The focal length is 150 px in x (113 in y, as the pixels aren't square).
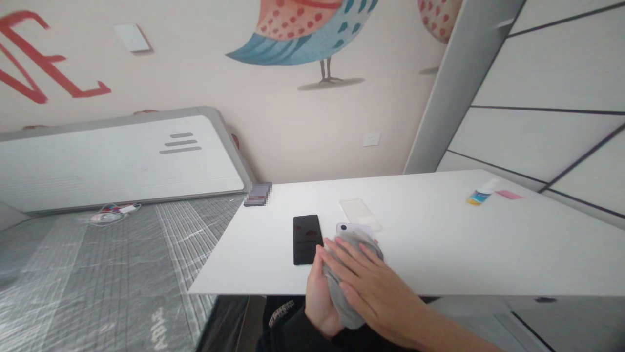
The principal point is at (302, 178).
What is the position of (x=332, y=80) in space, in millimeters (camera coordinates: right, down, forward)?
(133, -573, 685)

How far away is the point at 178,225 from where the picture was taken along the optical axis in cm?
75.1

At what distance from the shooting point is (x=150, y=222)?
81.2cm

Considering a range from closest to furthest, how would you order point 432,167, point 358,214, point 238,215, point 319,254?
point 319,254 < point 358,214 < point 238,215 < point 432,167

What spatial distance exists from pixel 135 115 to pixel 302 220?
101.5 cm

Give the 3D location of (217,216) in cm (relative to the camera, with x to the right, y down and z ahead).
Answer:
(-42.1, 25.1, 76.9)

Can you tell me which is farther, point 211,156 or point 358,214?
point 211,156

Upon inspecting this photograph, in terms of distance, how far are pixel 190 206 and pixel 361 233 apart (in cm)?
95.9

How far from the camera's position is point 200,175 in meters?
0.84

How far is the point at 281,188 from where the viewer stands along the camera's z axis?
0.63 meters

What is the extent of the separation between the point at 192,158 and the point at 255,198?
1.558ft

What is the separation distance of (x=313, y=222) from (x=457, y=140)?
0.85m

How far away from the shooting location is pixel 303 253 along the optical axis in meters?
0.35

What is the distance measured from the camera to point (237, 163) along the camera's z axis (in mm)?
799

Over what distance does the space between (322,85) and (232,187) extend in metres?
0.84

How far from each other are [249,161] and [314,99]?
0.60 metres

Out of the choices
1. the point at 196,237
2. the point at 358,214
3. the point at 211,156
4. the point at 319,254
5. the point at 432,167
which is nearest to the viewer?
the point at 319,254

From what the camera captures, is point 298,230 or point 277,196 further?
point 277,196

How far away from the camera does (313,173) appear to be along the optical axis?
1016 mm

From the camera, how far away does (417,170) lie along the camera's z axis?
37.54 inches

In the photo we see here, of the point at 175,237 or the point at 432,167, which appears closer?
the point at 175,237

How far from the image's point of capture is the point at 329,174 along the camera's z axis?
3.375ft

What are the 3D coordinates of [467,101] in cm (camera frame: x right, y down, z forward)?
(64.7, -40.3, 60.8)
